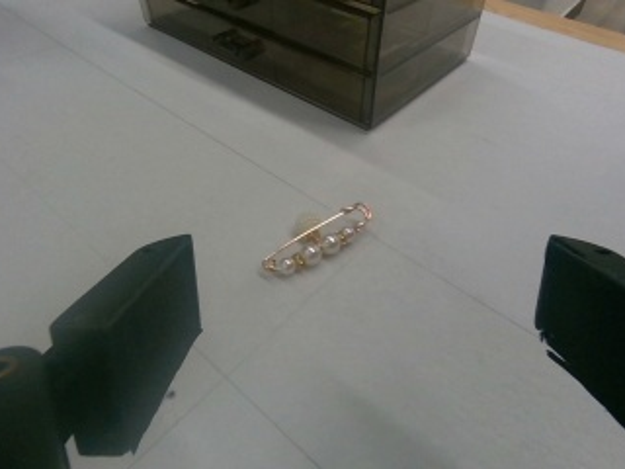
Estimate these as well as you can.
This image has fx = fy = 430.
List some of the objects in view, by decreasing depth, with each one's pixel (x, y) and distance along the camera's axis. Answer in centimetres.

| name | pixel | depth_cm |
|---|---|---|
| transparent brown drawer box | [360, 63] | 23.5 |
| gold pearl brooch pin | [315, 239] | 19.8 |

